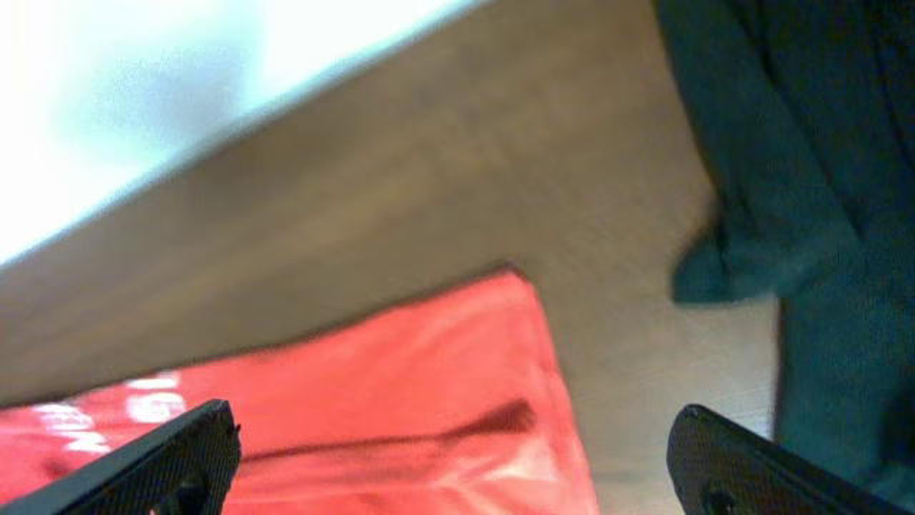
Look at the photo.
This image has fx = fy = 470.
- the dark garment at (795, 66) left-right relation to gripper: Right.
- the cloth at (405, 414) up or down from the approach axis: Down.
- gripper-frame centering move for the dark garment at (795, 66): Right: 23.7cm, up: 5.8cm.
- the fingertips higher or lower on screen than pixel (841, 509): Higher.
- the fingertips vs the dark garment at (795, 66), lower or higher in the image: Lower.
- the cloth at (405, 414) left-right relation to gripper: Left.
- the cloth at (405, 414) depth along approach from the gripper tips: 22.8cm.
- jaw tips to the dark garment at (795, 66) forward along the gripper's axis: 27.6cm.
